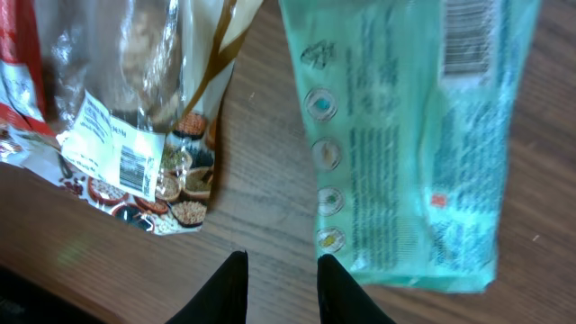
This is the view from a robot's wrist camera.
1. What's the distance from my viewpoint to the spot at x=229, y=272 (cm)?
7.7 cm
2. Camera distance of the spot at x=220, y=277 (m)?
0.073 m
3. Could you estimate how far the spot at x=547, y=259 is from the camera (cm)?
13.1 cm
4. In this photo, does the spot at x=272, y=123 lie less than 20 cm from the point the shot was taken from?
Yes
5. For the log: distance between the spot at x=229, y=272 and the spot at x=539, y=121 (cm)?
12.5 cm
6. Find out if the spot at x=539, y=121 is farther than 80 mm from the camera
Yes
